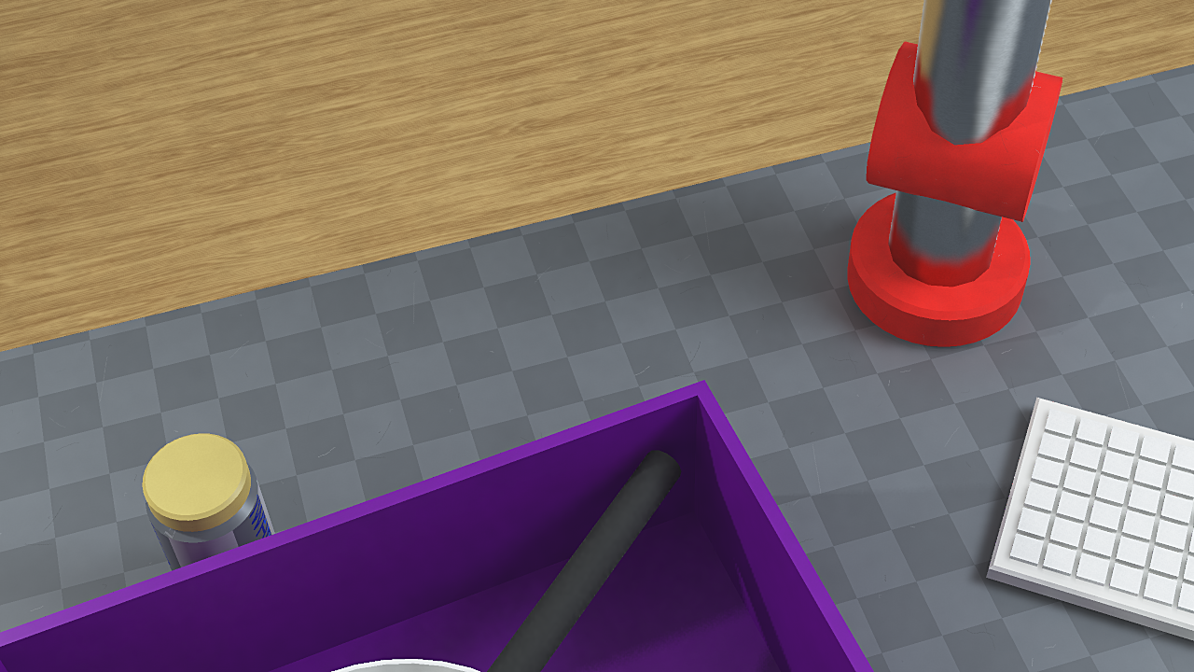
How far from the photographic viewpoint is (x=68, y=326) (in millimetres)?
2067

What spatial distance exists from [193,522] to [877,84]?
5.175ft

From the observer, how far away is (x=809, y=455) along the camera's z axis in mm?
1049

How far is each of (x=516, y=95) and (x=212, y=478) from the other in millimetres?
1451

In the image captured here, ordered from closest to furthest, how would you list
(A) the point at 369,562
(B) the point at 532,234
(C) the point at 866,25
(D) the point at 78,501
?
(A) the point at 369,562 < (D) the point at 78,501 < (B) the point at 532,234 < (C) the point at 866,25

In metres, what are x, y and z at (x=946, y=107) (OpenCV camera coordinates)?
(0.197, -0.129, 0.963)

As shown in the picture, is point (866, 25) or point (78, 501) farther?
point (866, 25)

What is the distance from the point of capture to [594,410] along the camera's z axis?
1.07 m

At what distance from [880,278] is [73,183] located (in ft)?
4.68

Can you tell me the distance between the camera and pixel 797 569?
33.92 inches

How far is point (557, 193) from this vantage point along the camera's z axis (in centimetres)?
218.1

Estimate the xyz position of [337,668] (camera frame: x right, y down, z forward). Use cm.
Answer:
(-14.7, 18.8, 96.4)

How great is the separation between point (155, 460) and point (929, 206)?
477mm

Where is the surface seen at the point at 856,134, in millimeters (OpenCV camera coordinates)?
(340, -263, 2231)

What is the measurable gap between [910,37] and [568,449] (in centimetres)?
156.6

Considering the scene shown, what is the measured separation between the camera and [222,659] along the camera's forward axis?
93.5 cm

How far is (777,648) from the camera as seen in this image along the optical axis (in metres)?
0.94

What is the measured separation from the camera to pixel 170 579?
868 mm

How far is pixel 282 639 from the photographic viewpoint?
0.94 meters

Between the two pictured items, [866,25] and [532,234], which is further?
[866,25]

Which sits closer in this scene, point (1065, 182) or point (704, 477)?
point (704, 477)

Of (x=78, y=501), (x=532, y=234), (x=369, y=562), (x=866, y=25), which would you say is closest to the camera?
(x=369, y=562)

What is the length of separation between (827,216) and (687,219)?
0.317 ft
